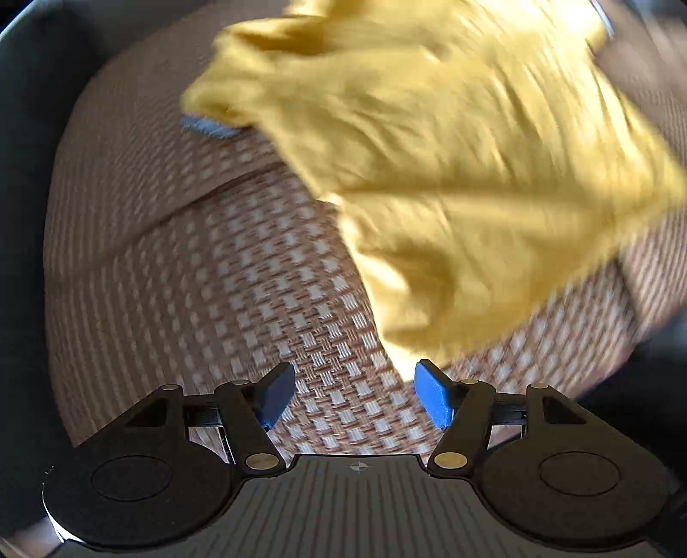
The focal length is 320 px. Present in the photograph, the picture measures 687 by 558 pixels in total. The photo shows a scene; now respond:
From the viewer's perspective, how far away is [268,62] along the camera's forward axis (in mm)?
223

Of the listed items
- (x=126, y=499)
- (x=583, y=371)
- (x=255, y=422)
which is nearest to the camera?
(x=126, y=499)

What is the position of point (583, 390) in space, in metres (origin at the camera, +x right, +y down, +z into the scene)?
(0.178, 0.073, 0.194)

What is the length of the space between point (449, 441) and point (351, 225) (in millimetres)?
151

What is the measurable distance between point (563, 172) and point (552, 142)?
1.10 inches

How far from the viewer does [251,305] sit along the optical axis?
0.21 meters

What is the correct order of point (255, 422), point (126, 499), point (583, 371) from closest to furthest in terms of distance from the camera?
point (126, 499)
point (255, 422)
point (583, 371)

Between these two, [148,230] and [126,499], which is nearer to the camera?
[126,499]

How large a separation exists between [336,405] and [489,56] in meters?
0.32

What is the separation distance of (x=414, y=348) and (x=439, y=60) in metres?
0.24

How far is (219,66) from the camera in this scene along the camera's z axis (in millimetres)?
231

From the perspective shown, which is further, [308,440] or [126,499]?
[308,440]

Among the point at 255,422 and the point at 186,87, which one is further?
the point at 186,87

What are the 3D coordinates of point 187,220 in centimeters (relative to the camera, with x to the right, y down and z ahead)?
(-13.3, -6.0, 22.6)

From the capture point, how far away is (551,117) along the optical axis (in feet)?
0.67

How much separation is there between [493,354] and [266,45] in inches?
13.05

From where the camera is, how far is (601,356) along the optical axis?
19.6 cm

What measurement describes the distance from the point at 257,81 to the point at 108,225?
19.2cm

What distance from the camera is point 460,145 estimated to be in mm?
211

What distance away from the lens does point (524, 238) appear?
19.4cm

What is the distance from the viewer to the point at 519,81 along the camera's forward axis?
21.0 cm

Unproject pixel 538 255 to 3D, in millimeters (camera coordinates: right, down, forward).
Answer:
(126, -28, 193)

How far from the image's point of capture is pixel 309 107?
219 mm
